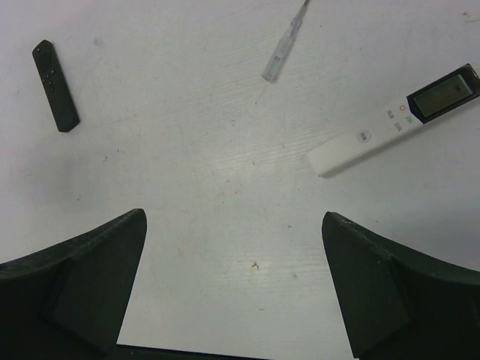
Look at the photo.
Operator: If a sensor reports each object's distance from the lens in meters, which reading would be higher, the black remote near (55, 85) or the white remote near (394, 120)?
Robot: the black remote
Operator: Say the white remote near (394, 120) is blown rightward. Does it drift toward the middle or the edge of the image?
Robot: the edge
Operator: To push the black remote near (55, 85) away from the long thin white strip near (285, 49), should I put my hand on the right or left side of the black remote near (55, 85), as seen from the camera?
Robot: right
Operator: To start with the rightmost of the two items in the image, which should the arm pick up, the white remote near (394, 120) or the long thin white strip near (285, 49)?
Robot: the white remote
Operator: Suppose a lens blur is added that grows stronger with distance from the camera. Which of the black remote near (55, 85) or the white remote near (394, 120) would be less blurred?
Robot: the white remote
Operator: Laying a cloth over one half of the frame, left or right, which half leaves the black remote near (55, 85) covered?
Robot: left
